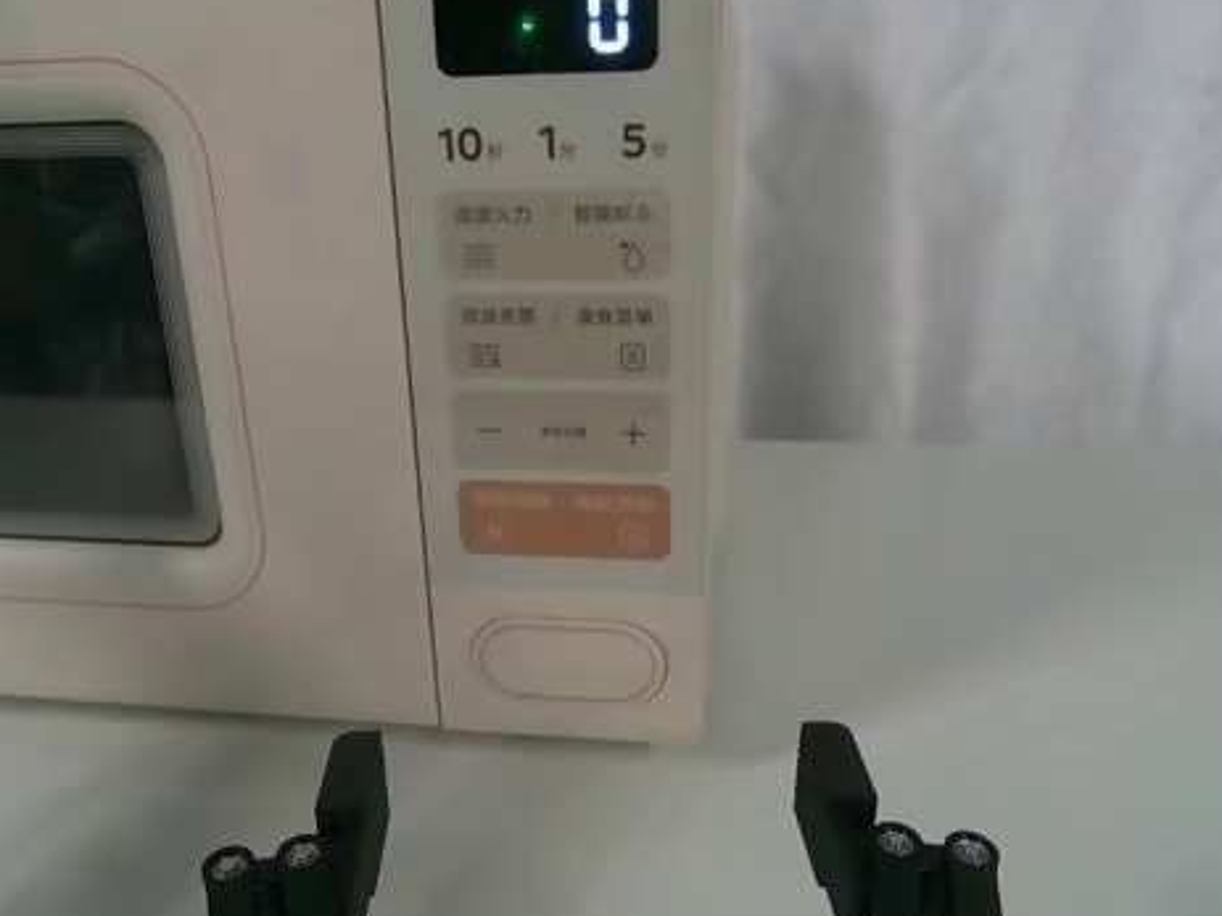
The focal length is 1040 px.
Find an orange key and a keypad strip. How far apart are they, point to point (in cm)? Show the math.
Orange key: at (566, 521), depth ≈ 29.0 cm
Keypad strip: at (550, 302), depth ≈ 26.8 cm
Offset in the image plane ≈ 5.9 cm
Depth offset = 29.0 − 26.8 = 2.2 cm
Straight-line distance = √(offset in the image plane² + depth offset²) = √(5.9² + 2.2²) = 6.3 cm
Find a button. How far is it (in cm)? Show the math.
Pixel: (571, 653)
Edges: (473, 655), (665, 664)
Size in pixels = √((665 − 473)² + (664 − 655)²) = 192 px
True size ≈ 5.7 cm
Distance from the camera = focal length × true size / size in pixels = 1040 × 5.7 / 192 = 30.9 cm
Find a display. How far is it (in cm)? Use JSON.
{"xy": [545, 19], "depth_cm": 24.2}
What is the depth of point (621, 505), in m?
0.286
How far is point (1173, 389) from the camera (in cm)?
61.1
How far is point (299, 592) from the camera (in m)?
0.313
